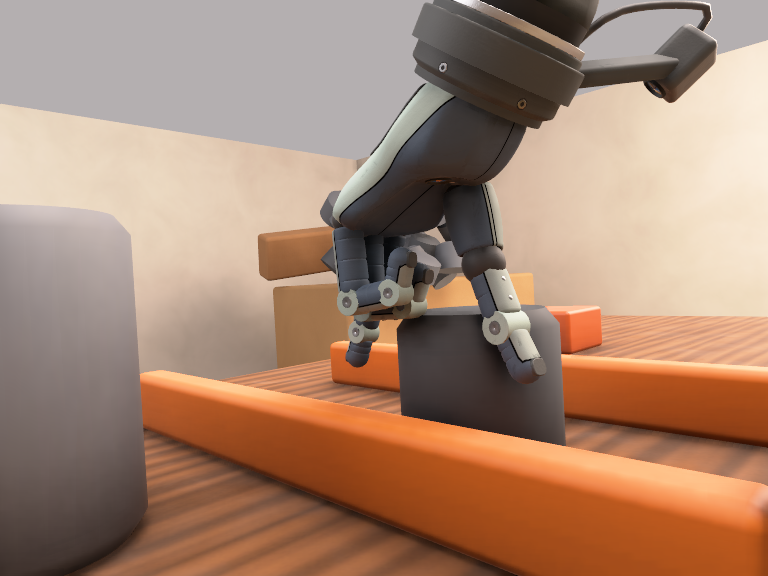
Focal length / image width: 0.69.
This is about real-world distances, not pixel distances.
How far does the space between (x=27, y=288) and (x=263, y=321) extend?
11.390ft

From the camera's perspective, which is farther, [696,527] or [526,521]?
[526,521]

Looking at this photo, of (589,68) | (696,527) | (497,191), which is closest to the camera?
(696,527)

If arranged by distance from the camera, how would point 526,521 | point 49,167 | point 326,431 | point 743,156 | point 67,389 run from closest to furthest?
point 526,521 → point 67,389 → point 326,431 → point 743,156 → point 49,167

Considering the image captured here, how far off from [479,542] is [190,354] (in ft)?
10.739

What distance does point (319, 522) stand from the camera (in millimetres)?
220

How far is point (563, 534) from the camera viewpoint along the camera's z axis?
0.515 feet

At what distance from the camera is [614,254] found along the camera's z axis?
112.14 inches

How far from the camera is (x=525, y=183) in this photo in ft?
10.477

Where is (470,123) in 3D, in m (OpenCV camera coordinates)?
(0.031, -0.059, 0.193)

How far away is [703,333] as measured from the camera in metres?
0.728

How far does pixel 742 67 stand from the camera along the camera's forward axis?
2.408m

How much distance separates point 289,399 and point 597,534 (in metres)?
0.162

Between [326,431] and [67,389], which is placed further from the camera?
[326,431]

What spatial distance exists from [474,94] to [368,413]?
135mm

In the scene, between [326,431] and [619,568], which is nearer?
[619,568]

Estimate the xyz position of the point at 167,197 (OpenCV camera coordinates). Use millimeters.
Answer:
(-1263, -528, 3141)

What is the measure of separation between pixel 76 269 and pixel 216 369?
3.312 meters

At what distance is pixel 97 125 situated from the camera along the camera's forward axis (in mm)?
2883

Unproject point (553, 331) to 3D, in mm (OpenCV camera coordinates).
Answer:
(77, 20, 245)

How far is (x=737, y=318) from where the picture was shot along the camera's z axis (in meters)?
0.889

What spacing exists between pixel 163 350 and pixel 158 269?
18.38 inches

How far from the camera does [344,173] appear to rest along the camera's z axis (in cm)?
412.1
